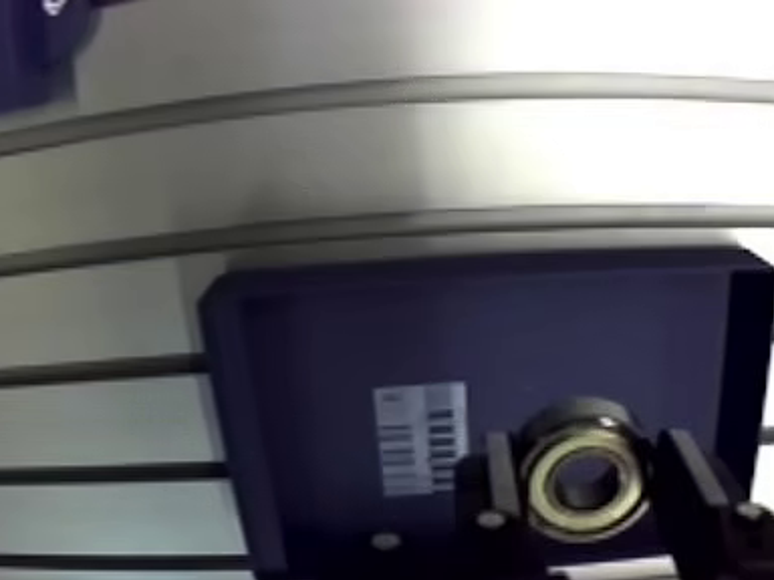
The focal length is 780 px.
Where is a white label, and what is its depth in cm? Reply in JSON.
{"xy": [420, 409], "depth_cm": 30.7}
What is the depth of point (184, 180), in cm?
27.0
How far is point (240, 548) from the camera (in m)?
0.340
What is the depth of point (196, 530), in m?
0.336
